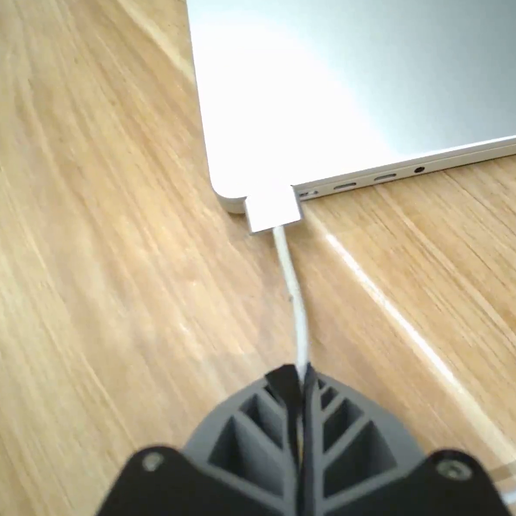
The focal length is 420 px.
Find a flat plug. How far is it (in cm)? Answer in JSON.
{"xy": [271, 213], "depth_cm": 14.0}
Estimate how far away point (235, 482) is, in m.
0.07
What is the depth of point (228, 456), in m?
0.09
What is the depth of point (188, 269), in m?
0.15
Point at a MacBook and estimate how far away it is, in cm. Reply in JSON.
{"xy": [381, 37], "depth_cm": 16.5}
